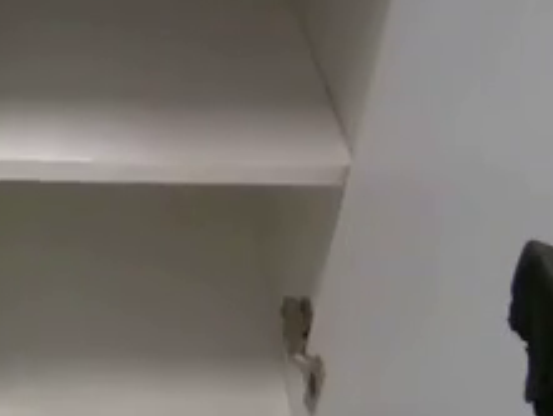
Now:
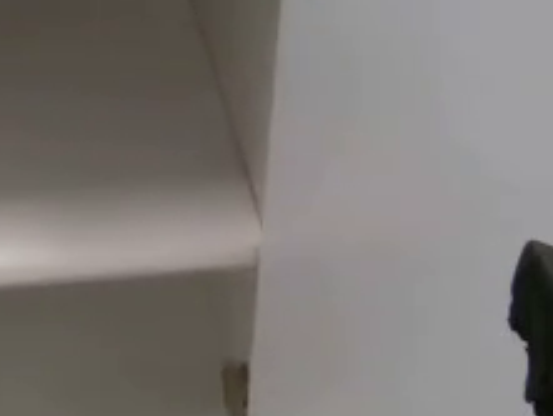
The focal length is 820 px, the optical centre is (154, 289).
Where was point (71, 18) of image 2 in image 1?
out of view
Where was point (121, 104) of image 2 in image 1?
[207, 36]
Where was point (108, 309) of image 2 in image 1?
[162, 250]
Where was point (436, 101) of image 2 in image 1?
out of view
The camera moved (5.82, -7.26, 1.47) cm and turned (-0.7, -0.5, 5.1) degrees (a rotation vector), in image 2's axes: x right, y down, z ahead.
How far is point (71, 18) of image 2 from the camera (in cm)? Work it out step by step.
In image 1: out of view, so can't triangulate
Estimated depth ≈ 76.6 cm
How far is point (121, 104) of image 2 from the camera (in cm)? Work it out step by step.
In image 1: (207, 36)
Lens distortion: small
With the camera's turn undone = (207, 36) rotated by (0.7, 0.5, -5.1) degrees = (191, 21)
Parallax in y = 21 - 104 = -83 px
Pixels from centre = 21 - 289 = -268 px
Depth = (focal length × move down - pixels from centre × move ahead) / parallax = (820 × (-7.26) - (-268) × 1.47) / (-83) = (-5953.2 - (-393.96)) / (-83) = -5559.24 / (-83) = 67.0 cm
